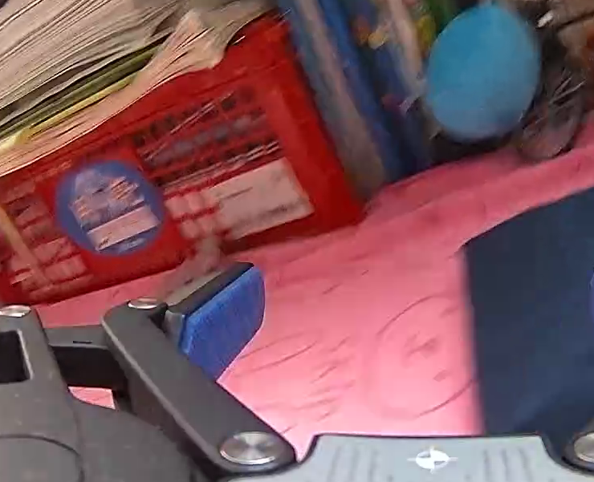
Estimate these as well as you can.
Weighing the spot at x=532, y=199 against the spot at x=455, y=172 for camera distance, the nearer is the spot at x=532, y=199.
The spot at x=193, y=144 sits 39 centimetres from the camera.
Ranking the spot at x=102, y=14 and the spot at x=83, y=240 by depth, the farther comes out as the spot at x=83, y=240.
